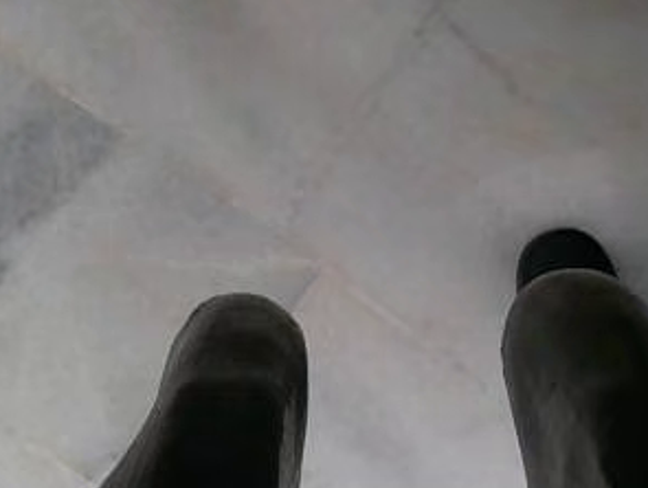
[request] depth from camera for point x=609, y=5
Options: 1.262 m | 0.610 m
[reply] 0.610 m
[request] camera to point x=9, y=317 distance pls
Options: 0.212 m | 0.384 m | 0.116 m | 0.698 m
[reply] 0.698 m
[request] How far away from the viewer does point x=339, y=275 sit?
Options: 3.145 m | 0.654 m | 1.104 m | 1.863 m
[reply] 0.654 m
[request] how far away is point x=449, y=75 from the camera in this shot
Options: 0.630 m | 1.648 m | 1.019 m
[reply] 0.630 m
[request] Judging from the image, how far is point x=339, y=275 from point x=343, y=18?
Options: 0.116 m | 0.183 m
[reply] 0.183 m
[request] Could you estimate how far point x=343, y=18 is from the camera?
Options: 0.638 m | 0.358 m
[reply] 0.638 m
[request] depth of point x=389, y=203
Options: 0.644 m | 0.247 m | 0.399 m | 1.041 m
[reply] 0.644 m
